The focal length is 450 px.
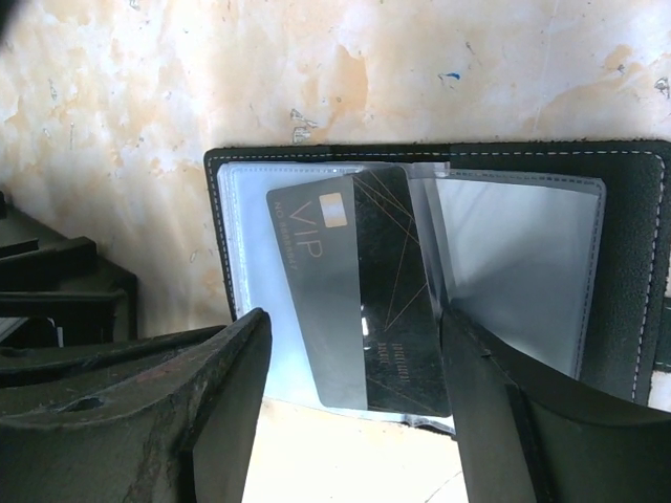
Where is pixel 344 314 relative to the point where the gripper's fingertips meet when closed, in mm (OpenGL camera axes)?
(-4, 0, -8)

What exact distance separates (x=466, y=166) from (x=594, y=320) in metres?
0.056

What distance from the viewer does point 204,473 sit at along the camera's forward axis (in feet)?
0.288

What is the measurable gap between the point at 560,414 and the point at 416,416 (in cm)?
10.4

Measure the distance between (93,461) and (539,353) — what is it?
0.377 ft

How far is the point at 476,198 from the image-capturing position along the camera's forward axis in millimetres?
127

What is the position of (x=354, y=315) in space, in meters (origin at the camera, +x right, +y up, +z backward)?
(0.007, -0.022, -0.154)

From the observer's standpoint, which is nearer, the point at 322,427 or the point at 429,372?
the point at 429,372

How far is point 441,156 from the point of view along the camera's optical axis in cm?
13.4

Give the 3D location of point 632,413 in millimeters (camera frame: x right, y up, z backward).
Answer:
(43, -24, -62)

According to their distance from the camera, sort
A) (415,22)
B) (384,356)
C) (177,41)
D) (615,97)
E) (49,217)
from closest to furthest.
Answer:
1. (615,97)
2. (415,22)
3. (384,356)
4. (177,41)
5. (49,217)

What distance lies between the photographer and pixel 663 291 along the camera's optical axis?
109 mm

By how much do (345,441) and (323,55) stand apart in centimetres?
15.5

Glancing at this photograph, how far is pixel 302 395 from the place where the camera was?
0.585 feet

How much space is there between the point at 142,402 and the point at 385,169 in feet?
0.299

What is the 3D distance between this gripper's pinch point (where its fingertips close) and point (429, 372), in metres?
0.030

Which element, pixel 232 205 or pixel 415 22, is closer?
pixel 415 22

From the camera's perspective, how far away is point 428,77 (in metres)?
0.135

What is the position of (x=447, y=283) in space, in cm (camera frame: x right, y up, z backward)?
(3.5, -1.0, -13.8)

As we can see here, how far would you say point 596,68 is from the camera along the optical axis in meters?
0.111

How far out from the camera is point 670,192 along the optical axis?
0.346 ft

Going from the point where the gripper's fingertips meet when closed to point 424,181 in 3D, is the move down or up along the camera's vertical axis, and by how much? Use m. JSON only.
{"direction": "up", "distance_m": 0.042}

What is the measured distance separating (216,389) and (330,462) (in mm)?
131

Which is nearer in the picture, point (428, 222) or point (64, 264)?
point (428, 222)

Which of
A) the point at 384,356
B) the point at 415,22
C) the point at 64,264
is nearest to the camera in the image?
the point at 415,22

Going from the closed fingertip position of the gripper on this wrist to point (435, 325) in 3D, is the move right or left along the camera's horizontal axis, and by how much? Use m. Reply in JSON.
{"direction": "right", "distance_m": 0.024}

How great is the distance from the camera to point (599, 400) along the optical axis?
71 mm
